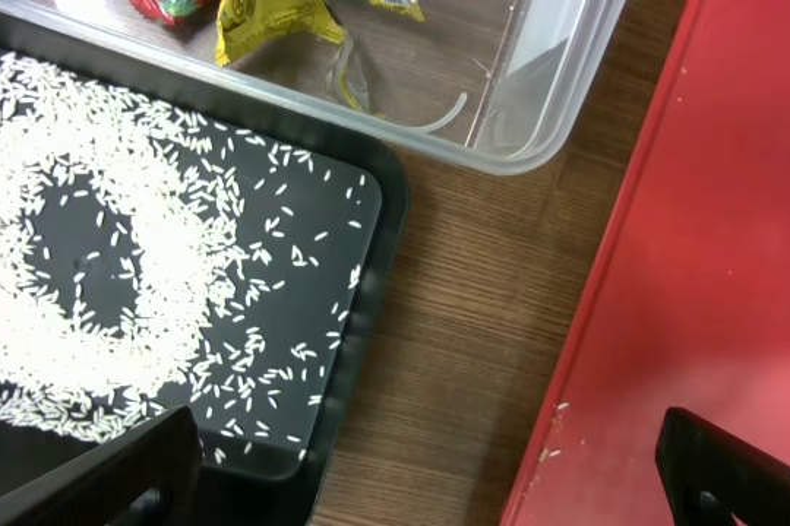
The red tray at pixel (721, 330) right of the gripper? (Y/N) Y
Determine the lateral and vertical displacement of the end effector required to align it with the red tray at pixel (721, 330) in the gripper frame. 0.16m to the right; 0.08m down
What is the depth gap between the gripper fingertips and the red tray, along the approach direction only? Approximately 0.15m
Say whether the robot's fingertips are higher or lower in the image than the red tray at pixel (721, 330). Lower
